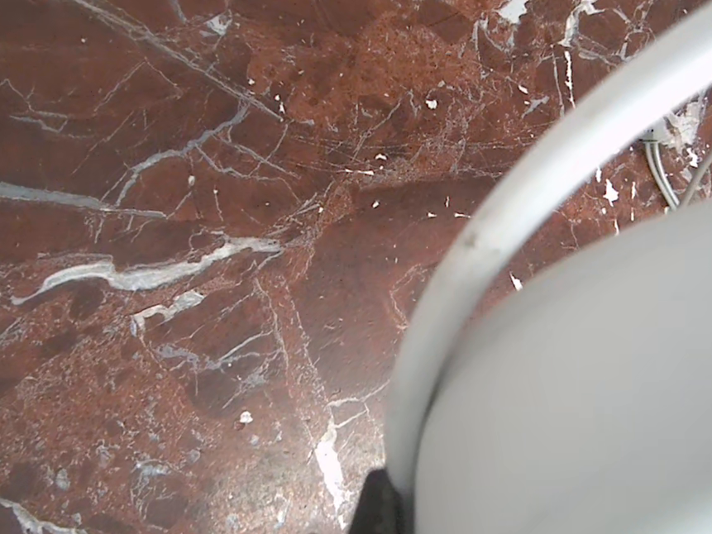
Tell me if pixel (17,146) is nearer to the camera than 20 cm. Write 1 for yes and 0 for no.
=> 0
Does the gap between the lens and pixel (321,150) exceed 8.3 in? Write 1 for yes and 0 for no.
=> 1
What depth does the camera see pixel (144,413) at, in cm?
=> 30.7 cm
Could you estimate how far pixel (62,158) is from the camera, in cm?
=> 29.2 cm
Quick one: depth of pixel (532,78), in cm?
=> 32.1 cm
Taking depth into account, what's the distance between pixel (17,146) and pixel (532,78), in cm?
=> 28.0 cm
